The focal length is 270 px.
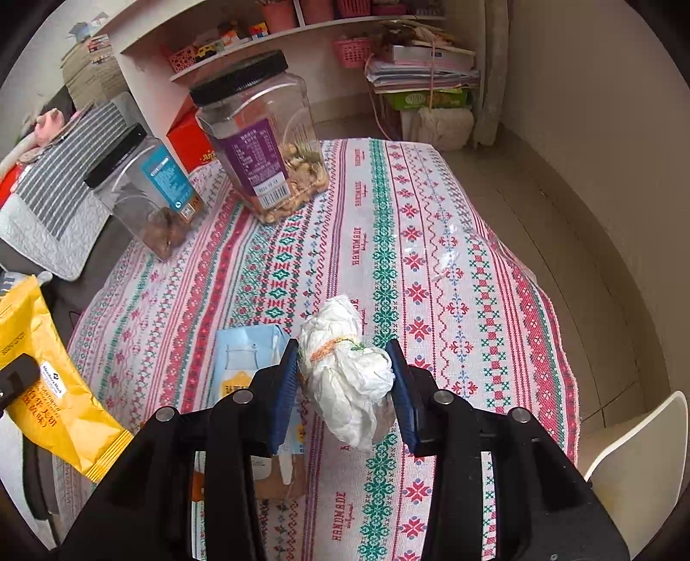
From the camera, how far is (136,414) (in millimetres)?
171

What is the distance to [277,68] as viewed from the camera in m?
0.161

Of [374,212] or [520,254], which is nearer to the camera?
[374,212]

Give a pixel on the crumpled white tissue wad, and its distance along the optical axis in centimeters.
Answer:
[345,371], 9.2 centimeters

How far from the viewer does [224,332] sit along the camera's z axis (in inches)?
6.69

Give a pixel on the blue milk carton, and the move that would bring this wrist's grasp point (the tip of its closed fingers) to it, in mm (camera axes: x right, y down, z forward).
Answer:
[246,358], offset (-65, 13, 29)

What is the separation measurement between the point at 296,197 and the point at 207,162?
2.116 feet

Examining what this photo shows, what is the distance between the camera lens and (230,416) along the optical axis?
6.6 centimetres

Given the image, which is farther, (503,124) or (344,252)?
(503,124)

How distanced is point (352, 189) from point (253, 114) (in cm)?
13.3

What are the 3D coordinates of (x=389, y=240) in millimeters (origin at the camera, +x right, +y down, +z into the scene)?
(37, -35, 220)

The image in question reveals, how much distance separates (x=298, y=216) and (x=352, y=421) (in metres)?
0.222

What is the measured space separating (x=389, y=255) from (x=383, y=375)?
5.29 inches

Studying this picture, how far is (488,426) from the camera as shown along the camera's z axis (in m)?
0.067

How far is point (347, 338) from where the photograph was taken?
104mm

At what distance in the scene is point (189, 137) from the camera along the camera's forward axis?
60.7 centimetres

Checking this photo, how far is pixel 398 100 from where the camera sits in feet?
1.990

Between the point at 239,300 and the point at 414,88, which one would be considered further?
the point at 414,88

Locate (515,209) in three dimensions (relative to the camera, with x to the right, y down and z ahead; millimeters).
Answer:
(437, -185, 562)
